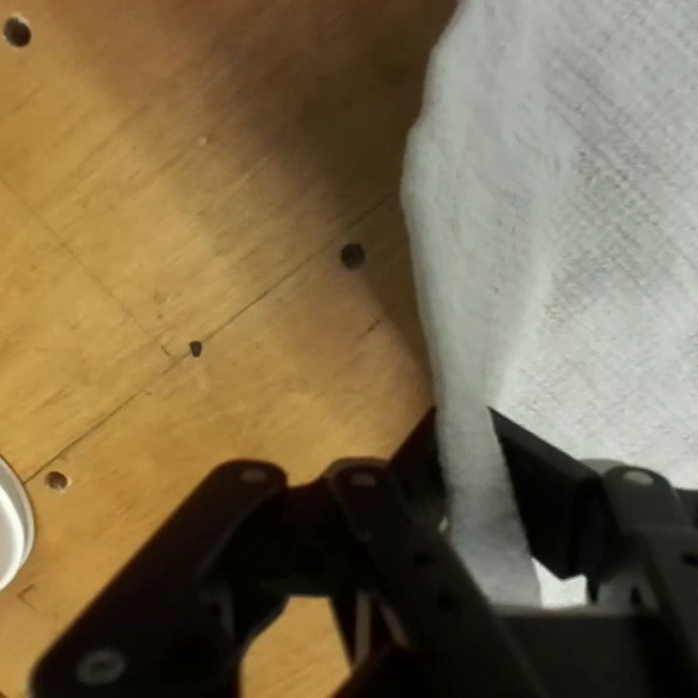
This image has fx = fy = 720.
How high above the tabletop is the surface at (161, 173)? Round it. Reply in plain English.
It's 0 cm up.
